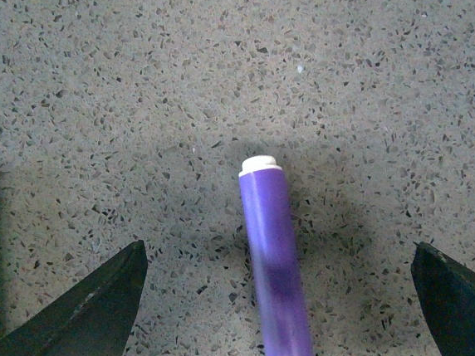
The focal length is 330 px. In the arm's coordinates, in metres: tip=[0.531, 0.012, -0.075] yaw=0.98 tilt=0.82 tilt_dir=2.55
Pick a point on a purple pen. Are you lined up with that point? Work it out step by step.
Purple pen: pixel (262, 182)
Where the gripper would land if it went straight down: (274, 256)
Gap right in the picture ≈ -0.004 m
Gap up in the picture ≈ 0.024 m
Picture right, in the arm's axes = (cos(yaw), sin(yaw)) = (cos(0.98), sin(0.98)) = (0.557, 0.830)
Picture up, in the arm's axes = (-sin(yaw), cos(yaw)) = (-0.830, 0.557)
Move = gap right × picture right + gap up × picture up = -0.004 × (0.557, 0.830) + 0.024 × (-0.830, 0.557) = (-0.022, 0.010) m
Target = tip + move = (0.531, 0.012) + (-0.022, 0.010) = (0.509, 0.022) m
Distance to move = √((-0.022)² + 0.010²) = 0.024 m
Lined up (within 0.02 m)? 0.024 ≥ 0.02, so no
